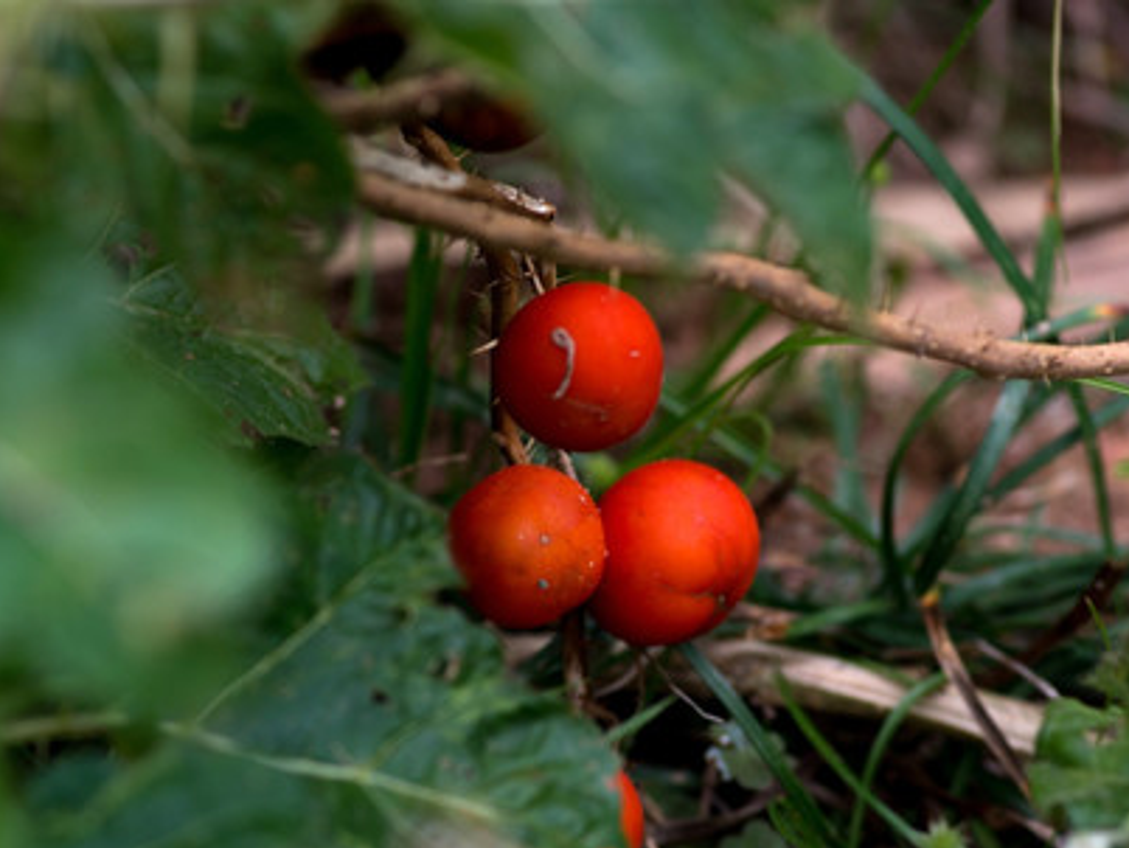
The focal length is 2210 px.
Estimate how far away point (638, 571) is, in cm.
32.8
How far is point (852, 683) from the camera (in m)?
0.384
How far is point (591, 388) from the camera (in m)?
0.319
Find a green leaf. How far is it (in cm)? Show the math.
Location: (245, 360)
Edges: (122, 301), (329, 402)
Size in the image = sqrt((329 - 122)^2 + (402 - 301)^2) = 230 px
Actual size ≈ 3.5 cm
Distance = focal length * actual size / size in the image = 2210 * 3.5 / 230 = 33.6 cm
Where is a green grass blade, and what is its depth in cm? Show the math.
Location: (953, 189)
Edges: (857, 68), (1046, 313)
Size in the image = sqrt((1046 - 857)^2 + (313 - 68)^2) = 309 px
Actual size ≈ 5.4 cm
Distance = focal length * actual size / size in the image = 2210 * 5.4 / 309 = 38.6 cm
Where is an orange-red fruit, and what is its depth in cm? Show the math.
Location: (675, 551)
Edges: (636, 644), (709, 467)
Size in the image = sqrt((709 - 636)^2 + (644 - 467)^2) = 191 px
Actual size ≈ 2.9 cm
Distance = focal length * actual size / size in the image = 2210 * 2.9 / 191 = 33.6 cm
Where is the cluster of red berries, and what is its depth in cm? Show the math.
Location: (636, 523)
Edges: (546, 293), (644, 644)
Size in the image = sqrt((644 - 546)^2 + (644 - 293)^2) = 364 px
Actual size ≈ 5.3 cm
Distance = focal length * actual size / size in the image = 2210 * 5.3 / 364 = 32.2 cm
